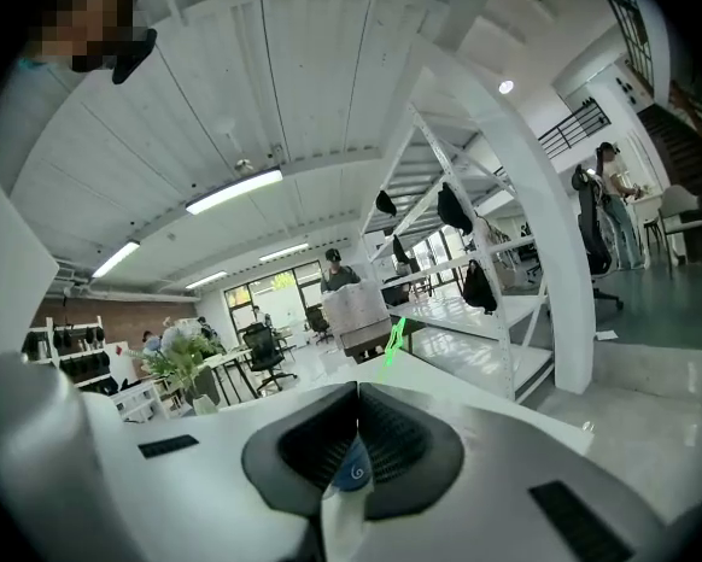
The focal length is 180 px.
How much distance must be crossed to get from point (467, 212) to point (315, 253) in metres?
4.96

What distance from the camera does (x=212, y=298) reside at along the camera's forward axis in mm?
4922

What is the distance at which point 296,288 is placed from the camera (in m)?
5.23

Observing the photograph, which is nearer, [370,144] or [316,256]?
[370,144]

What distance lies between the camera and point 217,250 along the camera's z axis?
4.22 m

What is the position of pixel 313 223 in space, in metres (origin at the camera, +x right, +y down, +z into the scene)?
(-1.053, -1.590, 4.921)

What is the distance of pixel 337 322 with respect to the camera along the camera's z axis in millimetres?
2239

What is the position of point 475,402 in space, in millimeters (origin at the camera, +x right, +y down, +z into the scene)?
(258, 249, 287)

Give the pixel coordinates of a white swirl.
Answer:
(355, 470)

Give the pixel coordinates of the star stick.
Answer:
(393, 339)

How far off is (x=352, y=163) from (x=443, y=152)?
7.091ft

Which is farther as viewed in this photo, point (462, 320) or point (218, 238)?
point (218, 238)

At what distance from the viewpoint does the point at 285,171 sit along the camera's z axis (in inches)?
97.68

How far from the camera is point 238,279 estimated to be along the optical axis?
4.93m

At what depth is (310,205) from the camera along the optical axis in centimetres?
404.4

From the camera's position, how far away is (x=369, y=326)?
2.16 meters

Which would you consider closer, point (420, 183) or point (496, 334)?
point (496, 334)

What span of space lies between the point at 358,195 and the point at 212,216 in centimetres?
322.5

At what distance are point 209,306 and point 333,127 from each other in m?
5.76
